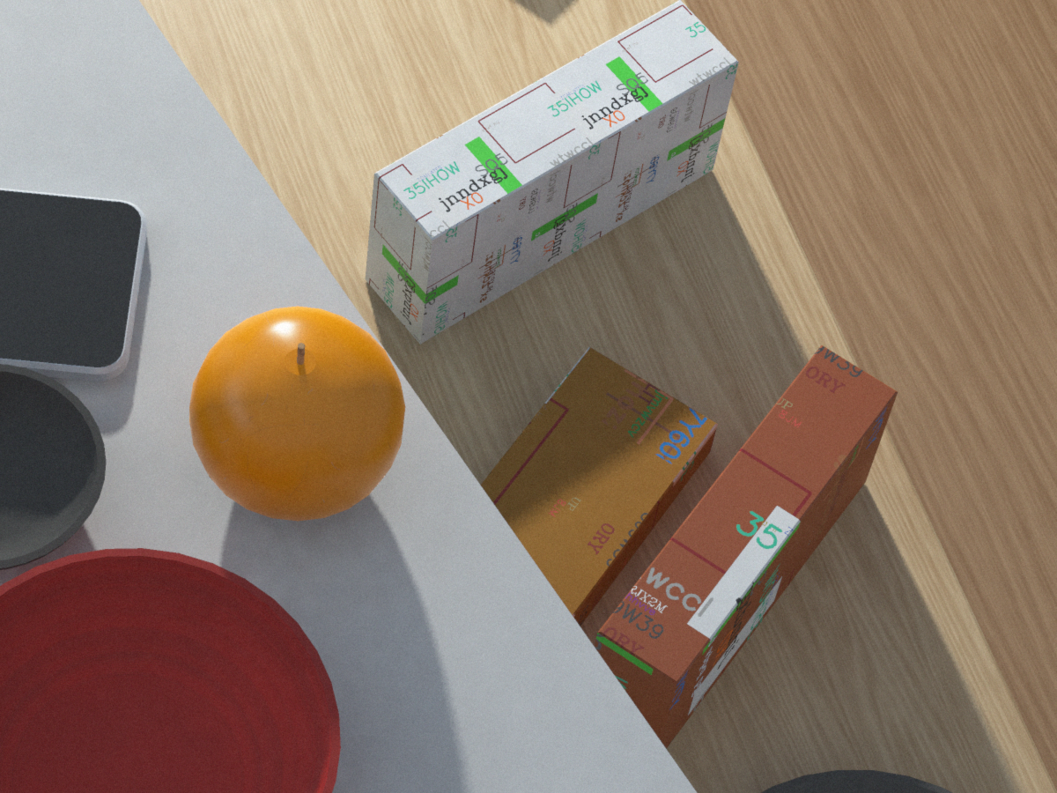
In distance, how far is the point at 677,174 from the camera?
1.52 metres

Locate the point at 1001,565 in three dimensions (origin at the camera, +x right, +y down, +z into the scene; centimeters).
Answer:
(33.0, 11.8, 229.3)

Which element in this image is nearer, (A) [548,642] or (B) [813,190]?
(A) [548,642]

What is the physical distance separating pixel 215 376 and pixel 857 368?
36.9 cm

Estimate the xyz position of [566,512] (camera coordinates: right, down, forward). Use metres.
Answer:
(0.017, 0.050, 1.415)

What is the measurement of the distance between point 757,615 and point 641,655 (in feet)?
0.32

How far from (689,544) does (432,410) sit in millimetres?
168

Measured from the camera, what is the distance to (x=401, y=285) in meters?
1.47

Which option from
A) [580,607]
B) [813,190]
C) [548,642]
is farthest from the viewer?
[813,190]

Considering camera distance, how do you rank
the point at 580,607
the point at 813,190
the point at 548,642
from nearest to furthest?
the point at 548,642 → the point at 580,607 → the point at 813,190

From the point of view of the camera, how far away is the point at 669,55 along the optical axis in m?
1.47

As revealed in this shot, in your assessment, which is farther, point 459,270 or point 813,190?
point 813,190

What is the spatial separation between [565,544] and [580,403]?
7.1cm

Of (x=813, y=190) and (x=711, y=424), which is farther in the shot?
(x=813, y=190)

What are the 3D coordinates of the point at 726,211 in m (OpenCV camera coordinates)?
(0.093, -0.086, 1.536)

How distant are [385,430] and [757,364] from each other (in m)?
0.39

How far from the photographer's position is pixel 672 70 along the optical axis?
146.9 cm

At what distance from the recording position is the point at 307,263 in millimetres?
1227

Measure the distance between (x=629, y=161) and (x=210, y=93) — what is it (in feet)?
0.69

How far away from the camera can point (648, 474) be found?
1.43 metres

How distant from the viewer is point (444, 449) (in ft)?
3.91

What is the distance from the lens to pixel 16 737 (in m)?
1.11

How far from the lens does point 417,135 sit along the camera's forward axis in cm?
154.3
